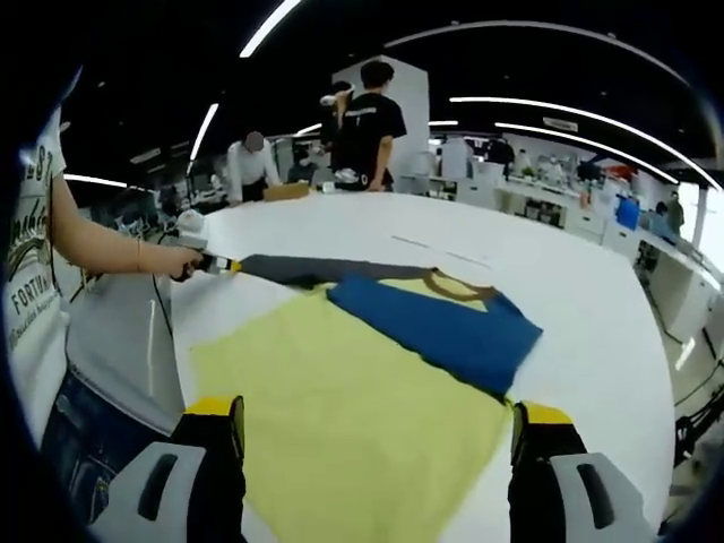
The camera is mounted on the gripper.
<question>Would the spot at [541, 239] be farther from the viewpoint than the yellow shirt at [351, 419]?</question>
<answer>yes</answer>
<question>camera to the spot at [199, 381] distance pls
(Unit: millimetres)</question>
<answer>About 233 millimetres.</answer>
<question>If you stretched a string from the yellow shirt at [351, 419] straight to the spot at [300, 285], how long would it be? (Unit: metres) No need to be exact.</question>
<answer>Around 0.29 metres, point to point.</answer>
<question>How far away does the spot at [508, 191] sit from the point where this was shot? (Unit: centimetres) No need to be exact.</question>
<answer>Its depth is about 200 centimetres.</answer>
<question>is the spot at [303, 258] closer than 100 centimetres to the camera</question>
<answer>yes</answer>
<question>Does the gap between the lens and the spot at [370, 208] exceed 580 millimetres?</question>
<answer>yes</answer>
